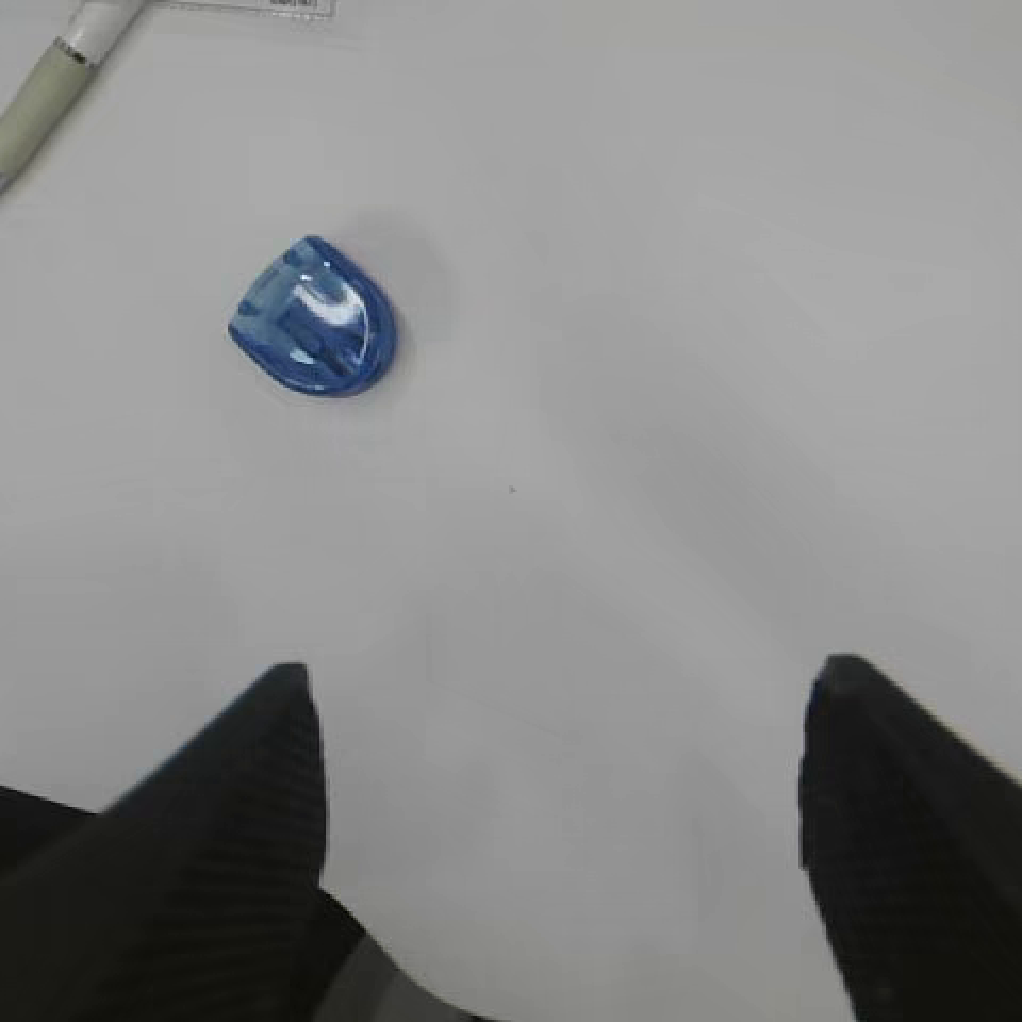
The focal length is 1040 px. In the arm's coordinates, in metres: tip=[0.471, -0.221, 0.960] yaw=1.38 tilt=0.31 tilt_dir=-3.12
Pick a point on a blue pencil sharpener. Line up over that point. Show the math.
Blue pencil sharpener: at (314, 320)
Spot straight below the gripper: (586, 488)
Offset right in the picture ≈ -0.072 m
Offset up in the picture ≈ 0.046 m
Picture right, in the arm's axes = (cos(yaw), sin(yaw)) = (cos(1.38), sin(1.38)) = (0.190, 0.982)
Picture up, in the arm's axes = (-sin(yaw), cos(yaw)) = (-0.982, 0.190)
Move = offset right × picture right + offset up × picture up = -0.072 × (0.190, 0.982) + 0.046 × (-0.982, 0.190) = (-0.059, -0.062) m
Goal = tip + move = (0.471, -0.221) + (-0.059, -0.062) = (0.412, -0.283) m
Length of the move = √((-0.059)² + (-0.062)²) = 0.086 m
Already lined up (within 0.02 m)? 0.086 ≥ 0.02, so no
